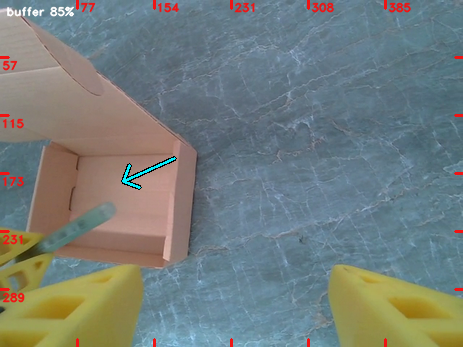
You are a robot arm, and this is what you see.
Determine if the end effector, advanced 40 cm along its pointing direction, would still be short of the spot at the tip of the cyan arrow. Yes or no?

No.

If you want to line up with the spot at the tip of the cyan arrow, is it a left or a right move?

left

